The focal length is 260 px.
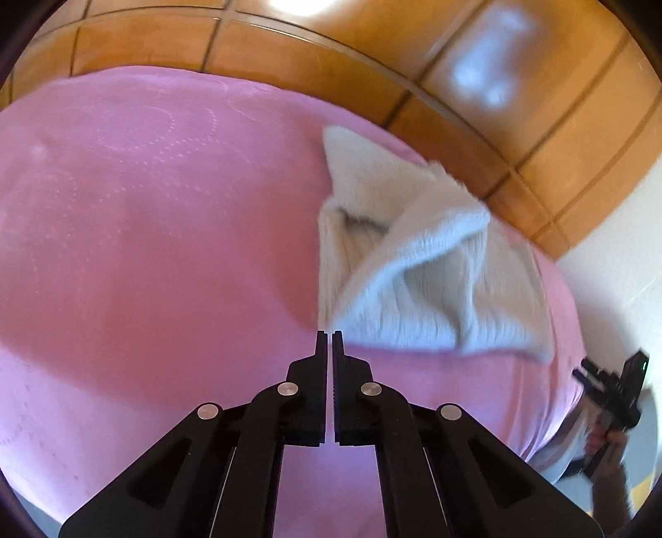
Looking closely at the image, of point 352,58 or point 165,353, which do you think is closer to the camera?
point 165,353

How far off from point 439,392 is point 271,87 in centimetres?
50.6

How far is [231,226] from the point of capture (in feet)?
0.60

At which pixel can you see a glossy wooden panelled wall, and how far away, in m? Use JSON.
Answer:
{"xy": [517, 104], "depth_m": 0.370}

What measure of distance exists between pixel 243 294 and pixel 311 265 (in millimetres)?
60

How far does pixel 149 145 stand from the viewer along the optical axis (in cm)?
18.4

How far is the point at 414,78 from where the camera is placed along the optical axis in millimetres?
370

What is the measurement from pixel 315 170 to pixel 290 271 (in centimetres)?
14.5

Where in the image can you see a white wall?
[621,248]

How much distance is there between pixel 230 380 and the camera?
127 millimetres

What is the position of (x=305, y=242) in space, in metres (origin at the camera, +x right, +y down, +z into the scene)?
(-0.022, -0.026, 0.207)

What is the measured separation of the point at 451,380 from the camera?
0.699 feet

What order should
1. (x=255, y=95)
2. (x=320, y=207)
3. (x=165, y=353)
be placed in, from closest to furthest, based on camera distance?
(x=165, y=353) < (x=320, y=207) < (x=255, y=95)

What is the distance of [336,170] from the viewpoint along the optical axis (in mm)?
254

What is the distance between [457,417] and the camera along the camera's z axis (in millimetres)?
63

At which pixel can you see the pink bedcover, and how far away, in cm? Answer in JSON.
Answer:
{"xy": [145, 248], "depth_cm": 14.0}

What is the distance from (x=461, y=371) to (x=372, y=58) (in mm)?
517

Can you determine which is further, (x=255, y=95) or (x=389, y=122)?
(x=389, y=122)

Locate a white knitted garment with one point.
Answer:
(414, 269)

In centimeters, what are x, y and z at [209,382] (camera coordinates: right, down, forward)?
(-6.9, 6.0, 12.1)

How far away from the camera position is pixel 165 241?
15.1 centimetres
